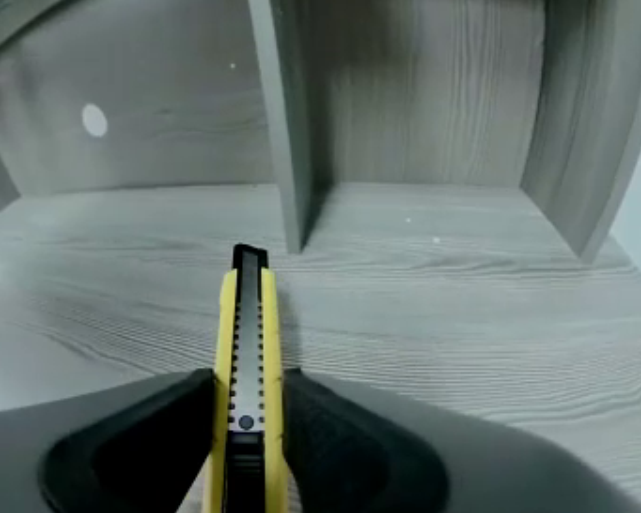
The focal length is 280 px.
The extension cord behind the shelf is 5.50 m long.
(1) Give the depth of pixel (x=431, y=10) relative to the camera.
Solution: I'd say 8 in.
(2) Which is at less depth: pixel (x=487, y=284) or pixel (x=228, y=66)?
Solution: Pixel (x=487, y=284), it seems.
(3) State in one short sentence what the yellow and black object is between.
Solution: The yellow and black object is between the two black gripper fingers.
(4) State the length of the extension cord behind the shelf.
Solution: The extension cord is 5.50 m long.
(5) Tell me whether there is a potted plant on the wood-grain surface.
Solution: No, there's no potted plant.
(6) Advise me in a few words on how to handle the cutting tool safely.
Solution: Keep the blade retracted while moving it.
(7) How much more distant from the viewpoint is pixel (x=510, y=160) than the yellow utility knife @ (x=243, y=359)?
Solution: Estimated 7 in.
